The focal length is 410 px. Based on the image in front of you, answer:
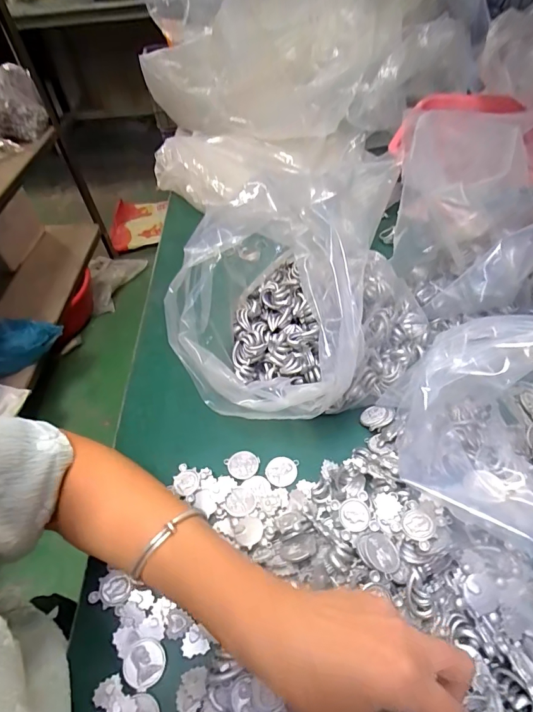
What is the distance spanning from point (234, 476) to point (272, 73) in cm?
76.6

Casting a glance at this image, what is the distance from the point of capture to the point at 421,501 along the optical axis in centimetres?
33.7

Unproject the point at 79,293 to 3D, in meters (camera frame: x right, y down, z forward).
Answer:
(-0.694, -0.234, 1.525)

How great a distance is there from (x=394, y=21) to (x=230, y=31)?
11.15 inches

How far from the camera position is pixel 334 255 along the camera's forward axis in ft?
1.106

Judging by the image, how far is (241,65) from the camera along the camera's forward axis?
73.8 centimetres

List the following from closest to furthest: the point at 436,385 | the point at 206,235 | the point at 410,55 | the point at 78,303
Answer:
the point at 436,385 < the point at 206,235 < the point at 410,55 < the point at 78,303

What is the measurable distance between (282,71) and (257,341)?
0.636 meters

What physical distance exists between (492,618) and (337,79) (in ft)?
2.675

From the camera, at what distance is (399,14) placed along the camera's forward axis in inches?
27.57

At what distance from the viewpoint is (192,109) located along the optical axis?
0.866 meters

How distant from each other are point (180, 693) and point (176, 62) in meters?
0.973

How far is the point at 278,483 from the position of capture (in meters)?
0.385

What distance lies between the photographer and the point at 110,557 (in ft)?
0.916

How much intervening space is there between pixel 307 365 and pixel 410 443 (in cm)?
12.4

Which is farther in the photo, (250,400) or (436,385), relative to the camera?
(250,400)

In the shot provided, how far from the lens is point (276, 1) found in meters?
0.690

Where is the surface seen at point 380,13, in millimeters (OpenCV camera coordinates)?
(193, -578, 693)

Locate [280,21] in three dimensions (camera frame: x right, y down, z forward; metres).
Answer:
(0.025, -0.584, 0.716)

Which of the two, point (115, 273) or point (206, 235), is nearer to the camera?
point (206, 235)

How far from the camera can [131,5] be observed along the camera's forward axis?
4.691 feet

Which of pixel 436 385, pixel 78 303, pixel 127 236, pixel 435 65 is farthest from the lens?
pixel 127 236

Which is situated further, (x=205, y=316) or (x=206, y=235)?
(x=205, y=316)
